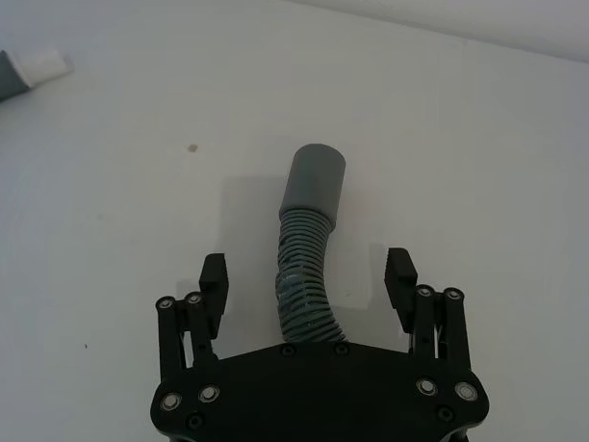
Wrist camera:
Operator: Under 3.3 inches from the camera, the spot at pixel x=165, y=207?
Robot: no
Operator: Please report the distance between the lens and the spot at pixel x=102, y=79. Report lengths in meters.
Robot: 0.245 meters
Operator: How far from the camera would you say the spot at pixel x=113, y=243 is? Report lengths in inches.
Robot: 7.5 inches
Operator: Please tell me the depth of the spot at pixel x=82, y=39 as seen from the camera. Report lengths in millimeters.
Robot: 267 millimeters
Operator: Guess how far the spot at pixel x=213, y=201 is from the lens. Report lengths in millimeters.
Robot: 203 millimeters
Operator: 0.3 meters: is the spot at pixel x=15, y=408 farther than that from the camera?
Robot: no
